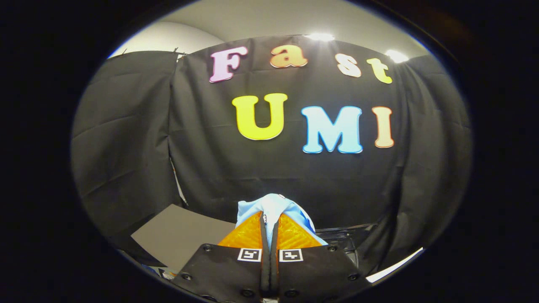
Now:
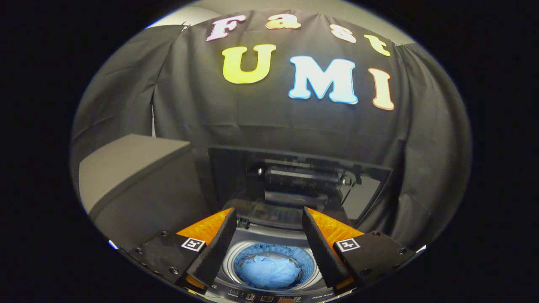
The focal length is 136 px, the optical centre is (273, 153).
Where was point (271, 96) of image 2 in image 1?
[287, 151]
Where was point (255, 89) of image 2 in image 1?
[272, 145]
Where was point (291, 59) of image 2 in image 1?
[303, 111]
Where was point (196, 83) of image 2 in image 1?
[211, 138]
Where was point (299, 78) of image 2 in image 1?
[311, 132]
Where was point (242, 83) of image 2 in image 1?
[259, 139]
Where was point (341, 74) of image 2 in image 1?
[349, 124]
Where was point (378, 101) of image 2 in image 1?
[380, 142]
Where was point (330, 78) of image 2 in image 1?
[339, 130]
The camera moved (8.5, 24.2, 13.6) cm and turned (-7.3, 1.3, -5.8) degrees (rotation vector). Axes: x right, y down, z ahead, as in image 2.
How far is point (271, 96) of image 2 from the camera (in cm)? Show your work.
Match in image 1: (287, 151)
Lens distortion: too large to triangulate
Estimated depth ≈ 65.4 cm
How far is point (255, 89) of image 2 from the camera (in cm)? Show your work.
Match in image 1: (272, 145)
Lens distortion: too large to triangulate
Estimated depth ≈ 65.0 cm
